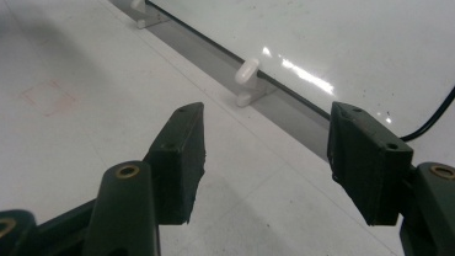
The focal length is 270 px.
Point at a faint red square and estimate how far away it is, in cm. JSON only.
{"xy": [44, 96], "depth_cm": 22.0}
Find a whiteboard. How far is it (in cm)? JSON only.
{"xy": [367, 32], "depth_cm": 17.1}
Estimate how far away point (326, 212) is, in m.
0.156
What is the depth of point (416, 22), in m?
0.160
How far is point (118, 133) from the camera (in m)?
0.194
